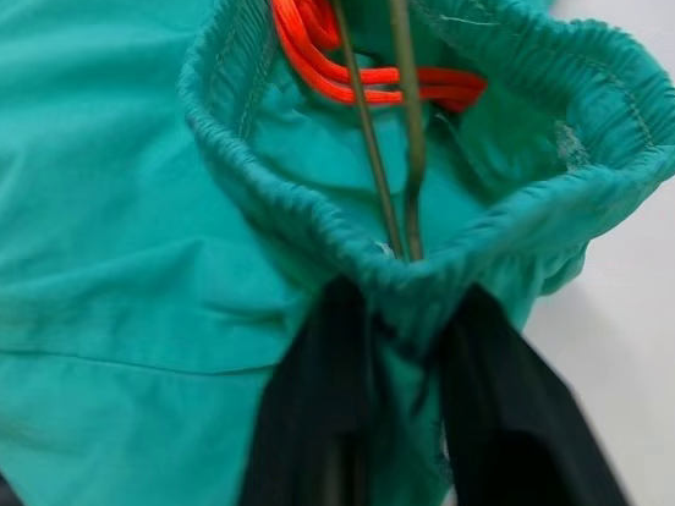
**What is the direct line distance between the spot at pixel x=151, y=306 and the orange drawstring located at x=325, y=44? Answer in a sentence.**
It's about 8.2 cm.

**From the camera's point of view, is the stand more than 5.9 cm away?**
I can't find the stand in this picture.

